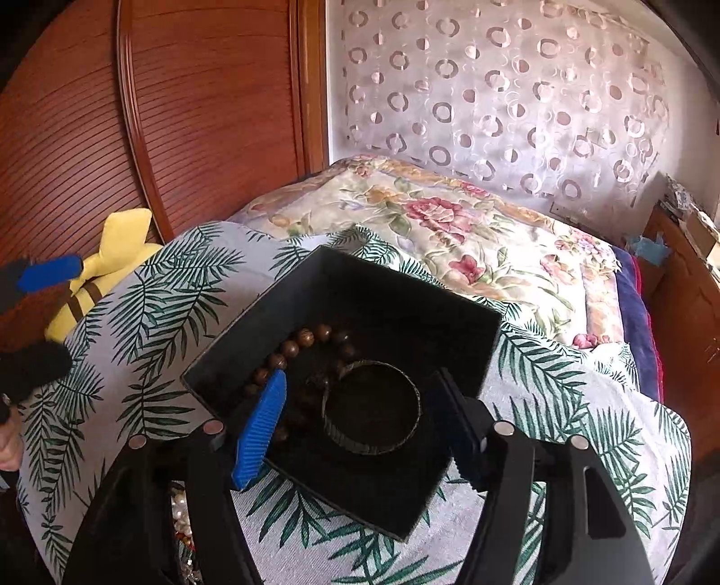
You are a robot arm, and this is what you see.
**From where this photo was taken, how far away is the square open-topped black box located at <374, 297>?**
18.2 cm.

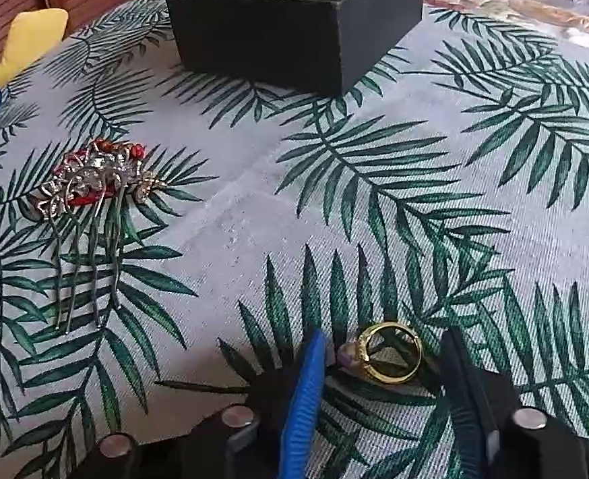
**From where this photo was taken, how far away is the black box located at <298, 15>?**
18.9 cm.

